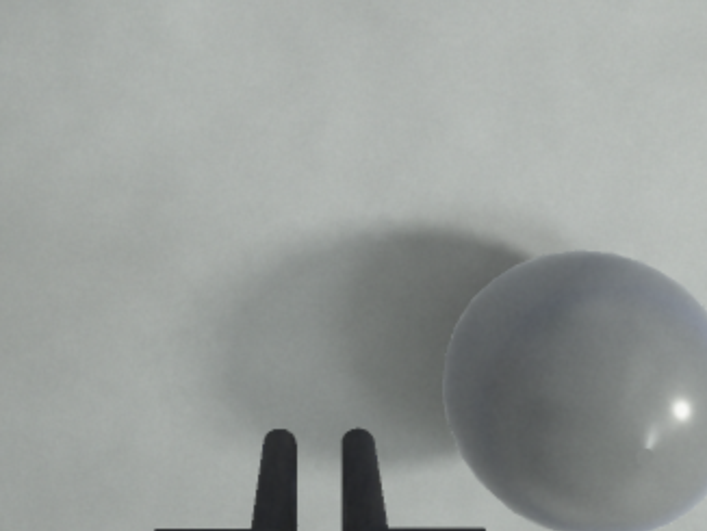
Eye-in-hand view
Estimate how far from the lens pixel (695, 178) is. Answer in cm. Round it. Around 21 cm.
Distance from the ball seen at (593, 395) to pixel (274, 287), in cm? Round it. Estimated: 9 cm.
Quick check: how far is pixel (560, 232) from pixel (528, 510), in cm? Round it. approx 8 cm
What's the z-distance of pixel (528, 510) from the camera, in cm? Round it. Roughly 17 cm.
What is the direct line distance between pixel (291, 213) and pixel (695, 178), in cm? Round it. Around 11 cm.
Pixel (634, 291) from pixel (499, 40), distance, in cm? Round it. Straight line: 8 cm.
Of the two, pixel (274, 287) and the ball seen at (593, 395), which one is farther back? Pixel (274, 287) is farther.
